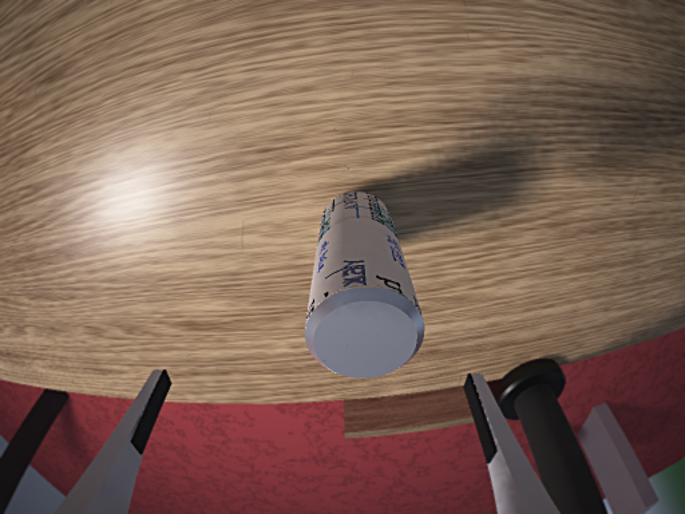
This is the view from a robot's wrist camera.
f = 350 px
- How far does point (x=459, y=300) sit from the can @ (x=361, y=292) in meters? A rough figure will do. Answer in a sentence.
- I'd say 0.19 m.
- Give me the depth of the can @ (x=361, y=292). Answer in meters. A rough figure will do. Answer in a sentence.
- Its depth is about 0.14 m.
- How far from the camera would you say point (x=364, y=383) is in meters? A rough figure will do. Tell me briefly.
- 0.35 m from the camera.
